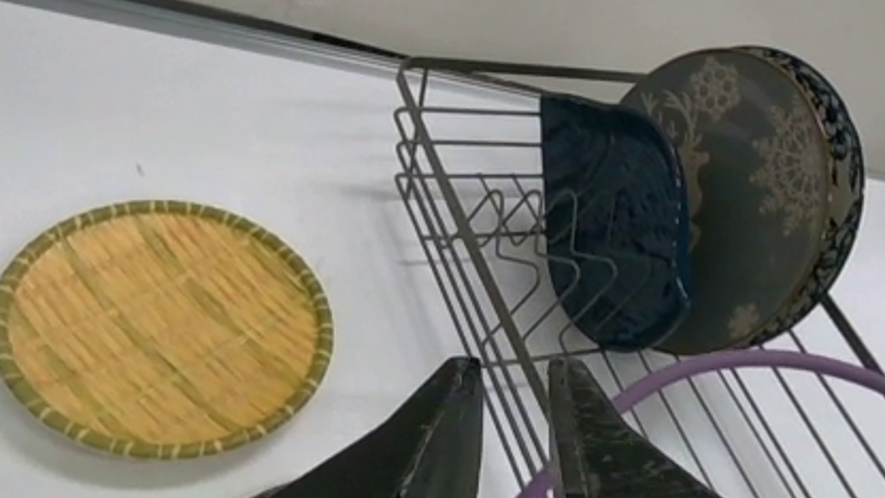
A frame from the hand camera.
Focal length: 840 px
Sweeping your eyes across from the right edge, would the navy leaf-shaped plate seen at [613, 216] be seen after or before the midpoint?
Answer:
before
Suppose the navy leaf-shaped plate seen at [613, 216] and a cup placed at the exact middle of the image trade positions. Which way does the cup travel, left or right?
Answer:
right
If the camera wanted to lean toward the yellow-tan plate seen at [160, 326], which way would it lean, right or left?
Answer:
left
